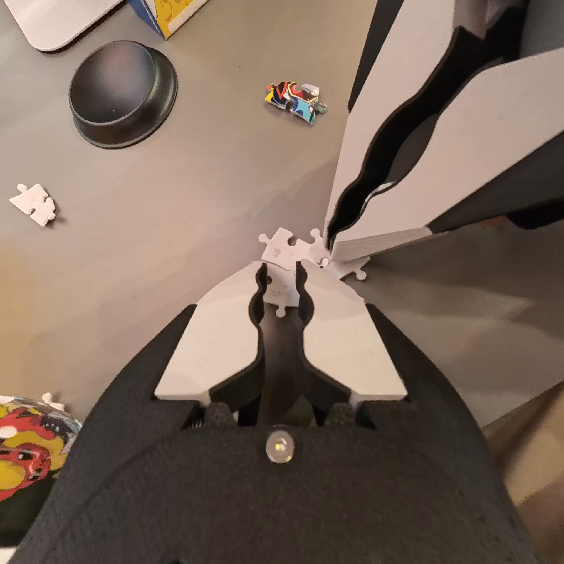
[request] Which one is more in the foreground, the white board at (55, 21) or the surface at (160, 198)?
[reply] the surface at (160, 198)
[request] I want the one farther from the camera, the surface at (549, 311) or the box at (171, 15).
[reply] the box at (171, 15)
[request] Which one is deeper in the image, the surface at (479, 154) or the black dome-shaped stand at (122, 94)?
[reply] the black dome-shaped stand at (122, 94)
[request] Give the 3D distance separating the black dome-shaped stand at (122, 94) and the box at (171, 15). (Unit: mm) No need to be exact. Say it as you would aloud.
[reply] seventy-five millimetres
